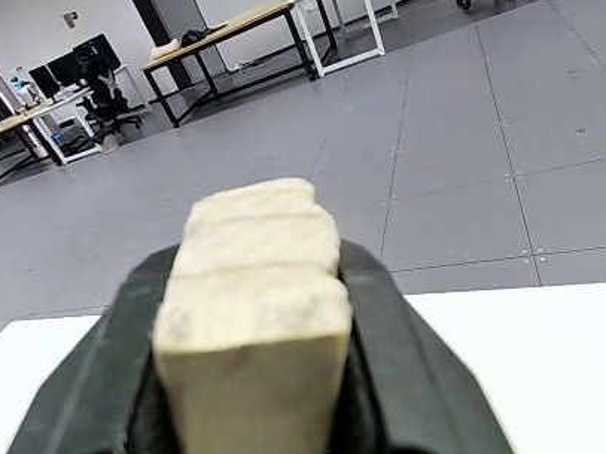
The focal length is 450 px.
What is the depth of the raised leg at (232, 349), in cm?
5.8
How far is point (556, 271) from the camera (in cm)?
124.4
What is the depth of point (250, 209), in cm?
8.4
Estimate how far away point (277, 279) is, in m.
0.07
